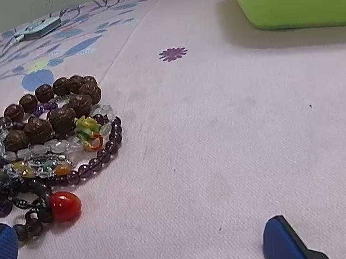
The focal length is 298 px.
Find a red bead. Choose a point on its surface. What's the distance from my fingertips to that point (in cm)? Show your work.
Where the fingertips would meet: at (140, 222), depth ≈ 12.9 cm
Red bead: at (66, 206), depth ≈ 14.4 cm
Ahead = object depth − fingertip depth = 14.4 − 12.9 = 1.5 cm
Right of the fingertips ≈ -3.7 cm
Down from the fingertips ≈ -0.4 cm
Total distance = √(ahead² + right² + down²) = √(1.5² + (-3.7)² + (-0.4)²) = 4.0 cm
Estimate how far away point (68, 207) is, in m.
0.144
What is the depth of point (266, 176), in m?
0.131
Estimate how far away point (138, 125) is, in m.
0.189
